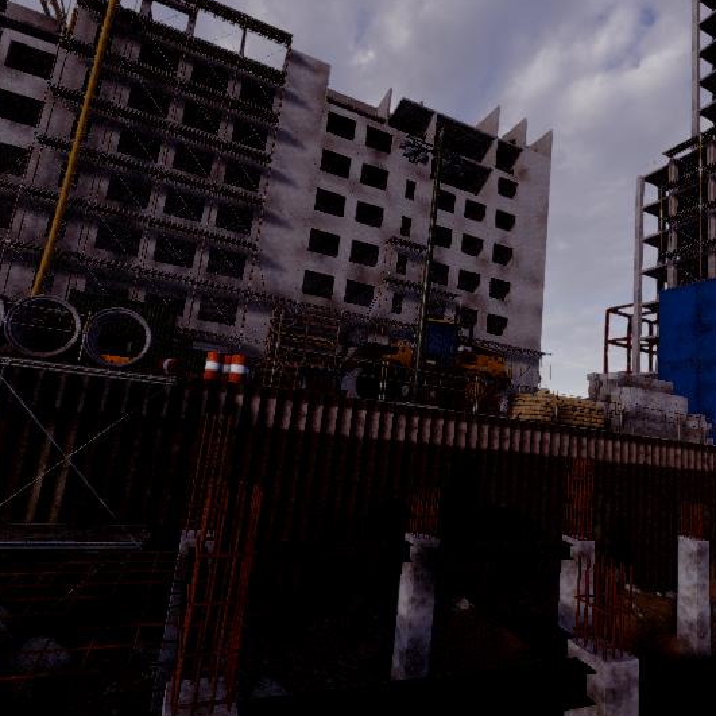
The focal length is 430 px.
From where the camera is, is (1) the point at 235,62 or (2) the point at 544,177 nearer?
(1) the point at 235,62

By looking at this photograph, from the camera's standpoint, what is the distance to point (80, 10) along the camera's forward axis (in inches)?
1353

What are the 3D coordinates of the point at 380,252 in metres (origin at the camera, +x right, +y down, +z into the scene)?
(2.31, -10.34, 41.69)

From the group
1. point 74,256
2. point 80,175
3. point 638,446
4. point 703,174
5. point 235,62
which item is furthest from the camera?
point 703,174

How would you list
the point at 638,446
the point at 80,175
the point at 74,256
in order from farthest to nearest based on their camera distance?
the point at 80,175 > the point at 74,256 > the point at 638,446

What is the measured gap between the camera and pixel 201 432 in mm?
12785

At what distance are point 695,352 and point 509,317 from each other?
17.5 metres

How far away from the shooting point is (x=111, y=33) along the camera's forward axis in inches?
1427

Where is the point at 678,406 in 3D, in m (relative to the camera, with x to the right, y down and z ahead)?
(16.13, 2.40, 20.95)

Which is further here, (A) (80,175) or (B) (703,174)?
(B) (703,174)

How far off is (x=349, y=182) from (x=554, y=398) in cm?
3049

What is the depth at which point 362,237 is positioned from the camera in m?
41.1

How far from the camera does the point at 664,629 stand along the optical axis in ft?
47.1

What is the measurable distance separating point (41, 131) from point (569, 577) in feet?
141

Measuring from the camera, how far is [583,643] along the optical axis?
578 centimetres

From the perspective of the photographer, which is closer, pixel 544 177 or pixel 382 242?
pixel 382 242

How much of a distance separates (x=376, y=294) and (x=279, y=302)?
355 inches

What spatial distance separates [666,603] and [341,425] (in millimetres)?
13478

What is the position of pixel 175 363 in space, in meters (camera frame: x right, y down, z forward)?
(-5.58, 0.13, 13.61)

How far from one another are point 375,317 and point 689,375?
101 ft

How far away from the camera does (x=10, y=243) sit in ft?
101

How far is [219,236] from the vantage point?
34927 mm

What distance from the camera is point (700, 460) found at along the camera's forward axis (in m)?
20.2
